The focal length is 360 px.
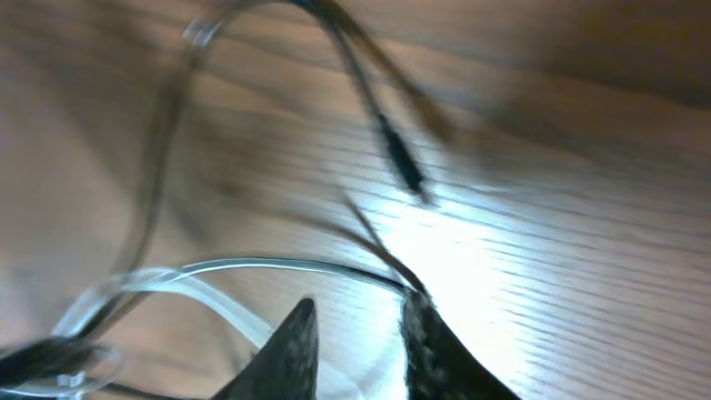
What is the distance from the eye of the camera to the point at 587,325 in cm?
12.2

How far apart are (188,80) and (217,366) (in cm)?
18.5

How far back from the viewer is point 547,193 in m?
0.115

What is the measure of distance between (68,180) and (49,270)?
13.1 centimetres

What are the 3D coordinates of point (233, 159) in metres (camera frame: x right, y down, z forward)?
(-0.058, -0.019, 0.175)

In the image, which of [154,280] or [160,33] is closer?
[160,33]

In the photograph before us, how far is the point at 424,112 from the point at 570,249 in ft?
0.216

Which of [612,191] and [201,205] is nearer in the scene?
[612,191]

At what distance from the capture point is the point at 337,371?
0.617 feet

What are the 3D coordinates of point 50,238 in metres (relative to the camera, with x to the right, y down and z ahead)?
(-0.261, 0.035, 0.309)

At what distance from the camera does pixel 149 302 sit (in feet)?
0.856

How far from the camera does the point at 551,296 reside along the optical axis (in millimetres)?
124

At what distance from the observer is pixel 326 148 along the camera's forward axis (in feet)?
0.488

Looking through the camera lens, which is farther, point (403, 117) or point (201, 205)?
point (201, 205)

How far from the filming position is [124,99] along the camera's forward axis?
0.200 m

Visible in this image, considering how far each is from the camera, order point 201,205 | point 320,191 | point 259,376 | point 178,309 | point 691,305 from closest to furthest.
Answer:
point 259,376, point 691,305, point 320,191, point 201,205, point 178,309

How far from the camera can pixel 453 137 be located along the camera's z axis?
0.404 ft

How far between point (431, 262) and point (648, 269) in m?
0.068

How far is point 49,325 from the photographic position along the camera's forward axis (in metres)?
0.382

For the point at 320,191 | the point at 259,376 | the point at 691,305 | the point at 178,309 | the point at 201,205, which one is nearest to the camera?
the point at 259,376

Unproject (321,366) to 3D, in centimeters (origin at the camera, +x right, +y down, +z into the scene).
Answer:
(-1.6, 9.0, 19.3)

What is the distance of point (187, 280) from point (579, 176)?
0.219 metres

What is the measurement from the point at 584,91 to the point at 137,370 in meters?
0.374
